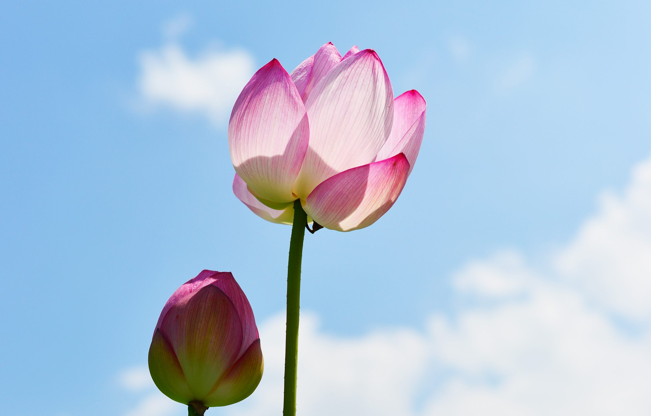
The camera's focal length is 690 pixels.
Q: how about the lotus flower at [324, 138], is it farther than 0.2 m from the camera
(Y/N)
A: Y
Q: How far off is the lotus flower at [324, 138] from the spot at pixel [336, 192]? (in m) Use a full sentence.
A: The estimated distance from the lotus flower at [324, 138] to the spot at pixel [336, 192] is 0.044 m.
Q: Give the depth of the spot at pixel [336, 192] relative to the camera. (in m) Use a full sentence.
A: The spot at pixel [336, 192] appears at a camera distance of 0.512 m.
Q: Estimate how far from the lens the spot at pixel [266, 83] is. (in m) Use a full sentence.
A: The spot at pixel [266, 83] has a depth from the camera of 0.525 m.
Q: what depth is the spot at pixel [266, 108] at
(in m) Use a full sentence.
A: Seen from the camera, the spot at pixel [266, 108] lies at a depth of 0.517 m.
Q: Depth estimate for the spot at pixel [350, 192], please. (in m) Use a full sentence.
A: From where the picture was taken, the spot at pixel [350, 192] is about 0.514 m away.
